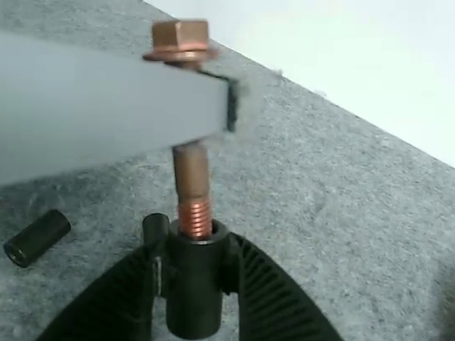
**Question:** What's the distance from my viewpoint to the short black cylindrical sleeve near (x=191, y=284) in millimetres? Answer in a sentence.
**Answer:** It's about 107 mm away.

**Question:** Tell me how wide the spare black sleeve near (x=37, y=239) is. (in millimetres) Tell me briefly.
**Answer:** Around 17 mm across.

